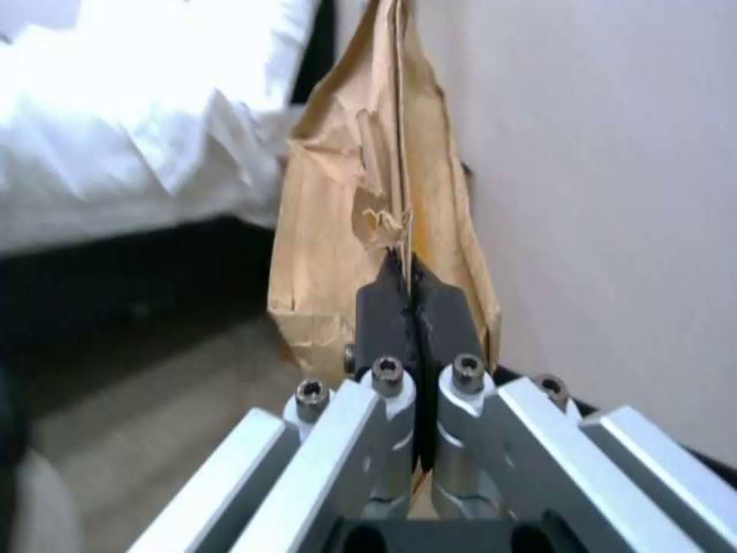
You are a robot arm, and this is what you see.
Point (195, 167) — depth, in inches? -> About 28.6 inches.
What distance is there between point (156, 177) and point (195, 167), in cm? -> Around 7.7 centimetres, point to point.
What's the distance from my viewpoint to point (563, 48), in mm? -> Roughly 855 millimetres.
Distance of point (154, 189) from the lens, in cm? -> Maybe 72.6 centimetres.
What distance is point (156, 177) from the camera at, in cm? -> Approximately 72.8 centimetres.
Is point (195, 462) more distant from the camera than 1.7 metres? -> no
